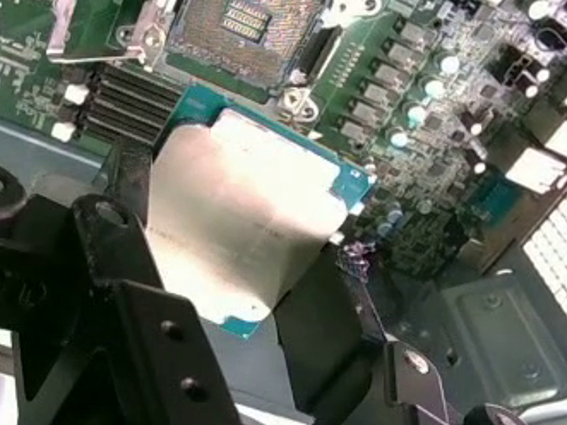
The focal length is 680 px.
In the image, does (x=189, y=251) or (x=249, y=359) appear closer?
(x=189, y=251)

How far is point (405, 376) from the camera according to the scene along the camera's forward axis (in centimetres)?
11.7

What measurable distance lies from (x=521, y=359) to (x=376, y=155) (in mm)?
120

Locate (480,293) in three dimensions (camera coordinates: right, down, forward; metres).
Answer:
(0.091, 0.039, 0.333)

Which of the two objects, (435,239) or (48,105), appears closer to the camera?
(48,105)

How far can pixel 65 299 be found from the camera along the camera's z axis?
0.101 m

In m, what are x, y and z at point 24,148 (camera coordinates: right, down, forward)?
(-0.124, -0.031, 0.315)

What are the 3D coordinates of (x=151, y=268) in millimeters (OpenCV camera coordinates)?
(-20, 8, 101)

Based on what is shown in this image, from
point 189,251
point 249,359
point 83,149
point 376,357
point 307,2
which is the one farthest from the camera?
point 83,149

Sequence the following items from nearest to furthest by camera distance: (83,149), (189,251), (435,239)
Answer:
(189,251)
(83,149)
(435,239)

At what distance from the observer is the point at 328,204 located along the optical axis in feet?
0.492

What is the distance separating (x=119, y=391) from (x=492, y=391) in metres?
0.239

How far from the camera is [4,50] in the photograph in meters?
0.305

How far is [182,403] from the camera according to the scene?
7.4 centimetres

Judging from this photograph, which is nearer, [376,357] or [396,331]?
[376,357]

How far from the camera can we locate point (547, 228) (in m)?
0.337

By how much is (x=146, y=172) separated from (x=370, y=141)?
8.99 inches

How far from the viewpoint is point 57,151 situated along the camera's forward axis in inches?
12.81

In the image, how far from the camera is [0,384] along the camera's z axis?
1.305ft

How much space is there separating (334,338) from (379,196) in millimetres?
239

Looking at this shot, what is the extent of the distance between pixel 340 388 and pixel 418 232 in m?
0.265

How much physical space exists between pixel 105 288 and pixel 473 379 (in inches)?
9.47

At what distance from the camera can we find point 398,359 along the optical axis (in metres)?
0.121
